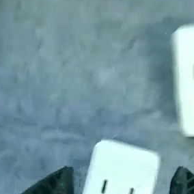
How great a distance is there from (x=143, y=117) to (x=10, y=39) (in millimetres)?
94

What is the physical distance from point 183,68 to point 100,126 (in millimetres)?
54

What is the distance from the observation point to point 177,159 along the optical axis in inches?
6.44

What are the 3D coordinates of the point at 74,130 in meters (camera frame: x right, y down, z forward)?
(-0.013, 0.019, 0.174)

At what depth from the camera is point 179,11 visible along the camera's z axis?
18.3 cm

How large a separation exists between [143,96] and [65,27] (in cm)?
6.4

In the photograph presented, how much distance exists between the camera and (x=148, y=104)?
17.2cm

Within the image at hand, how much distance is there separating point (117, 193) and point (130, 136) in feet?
0.114

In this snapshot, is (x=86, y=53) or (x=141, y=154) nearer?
(x=141, y=154)

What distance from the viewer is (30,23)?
0.636 feet

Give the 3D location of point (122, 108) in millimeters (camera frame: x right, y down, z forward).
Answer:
(14, 7, 174)

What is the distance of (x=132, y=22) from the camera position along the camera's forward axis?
0.185 meters

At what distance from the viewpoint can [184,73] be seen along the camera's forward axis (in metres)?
0.159

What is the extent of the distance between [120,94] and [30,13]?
0.251 ft

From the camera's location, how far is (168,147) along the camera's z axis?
0.165m

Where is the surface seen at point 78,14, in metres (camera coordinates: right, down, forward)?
(-0.011, -0.049, 0.191)

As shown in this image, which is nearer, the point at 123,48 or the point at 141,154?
the point at 141,154

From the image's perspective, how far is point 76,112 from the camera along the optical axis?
17.7cm

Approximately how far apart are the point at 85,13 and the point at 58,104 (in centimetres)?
5.7

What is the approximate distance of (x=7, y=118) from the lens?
0.182 metres
